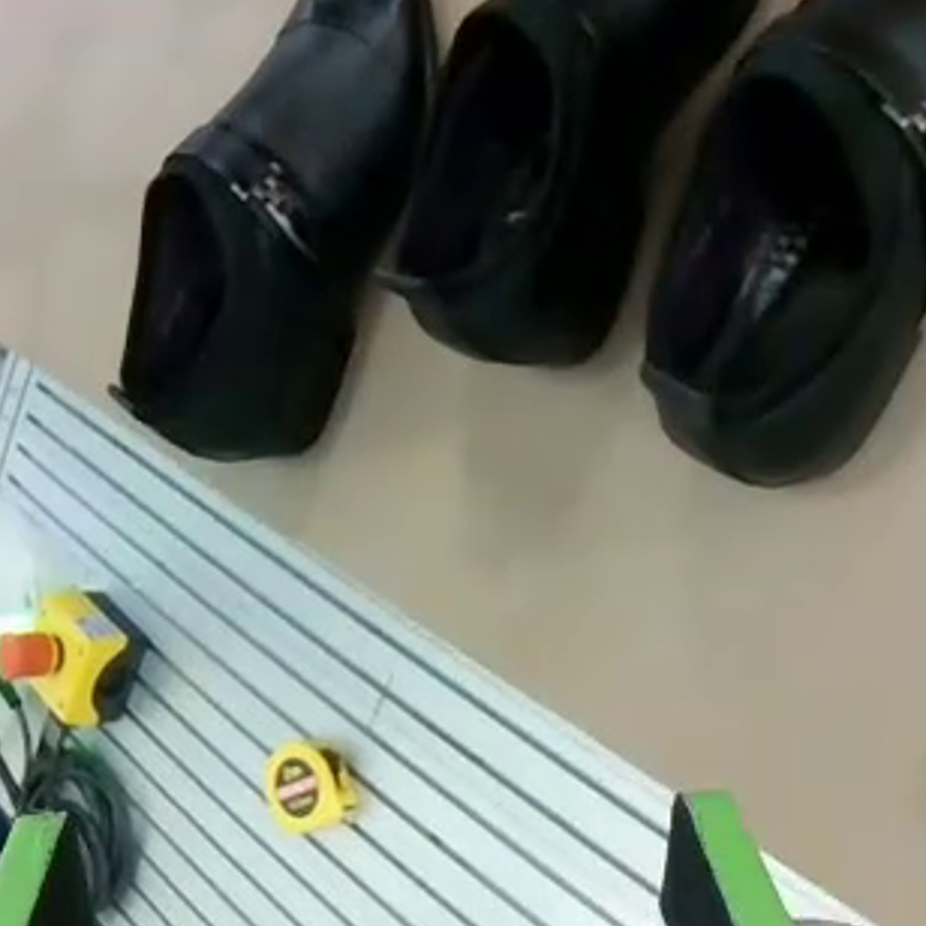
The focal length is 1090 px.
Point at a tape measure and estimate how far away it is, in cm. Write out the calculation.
Pixel: (308, 780)
Endpoints: (291, 743), (324, 827)
Size in pixels = √((324 − 291)² + (827 − 743)²) = 90 px
Physical size ≈ 5.8 cm
Depth = focal length × physical size / size in pixels = 1090 × 5.8 / 90 = 70.2 cm
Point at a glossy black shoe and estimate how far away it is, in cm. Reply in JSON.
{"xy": [888, 109], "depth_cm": 27.9}
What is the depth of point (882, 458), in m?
0.36
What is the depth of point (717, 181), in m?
0.33
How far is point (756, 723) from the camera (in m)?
0.38
